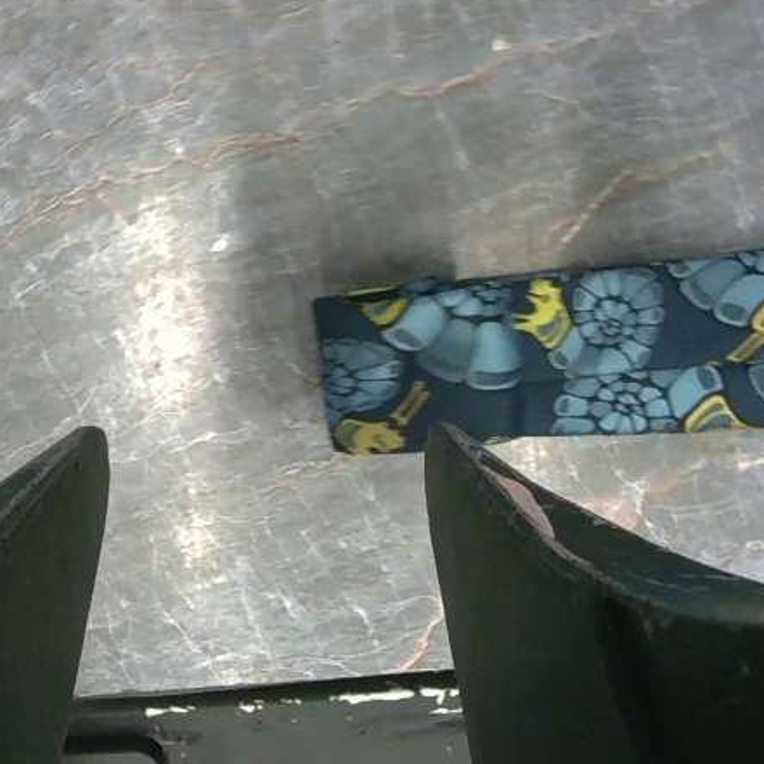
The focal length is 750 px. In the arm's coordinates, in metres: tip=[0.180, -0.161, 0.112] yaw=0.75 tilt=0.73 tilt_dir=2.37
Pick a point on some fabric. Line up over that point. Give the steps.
Fabric: pixel (759, 338)
Spot straight below the gripper: (280, 357)
Offset right in the image ≈ 0.148 m
Offset up in the image ≈ 0.008 m
Image right, in the arm's axes = (cos(yaw), sin(yaw)) = (cos(0.75), sin(0.75)) = (0.732, 0.682)
Image up, in the arm's axes = (-sin(yaw), cos(yaw)) = (-0.682, 0.732)
Move = offset right · image right + offset up · image up = 0.148 · (0.732, 0.682) + 0.008 · (-0.682, 0.732) = (0.103, 0.107) m
Goal = tip + move = (0.180, -0.161) + (0.103, 0.107) = (0.283, -0.054) m
Length of the move = √(0.103² + 0.107²) = 0.149 m
Lined up before moving (within 0.02 m)? 0.149 ≥ 0.02, so no
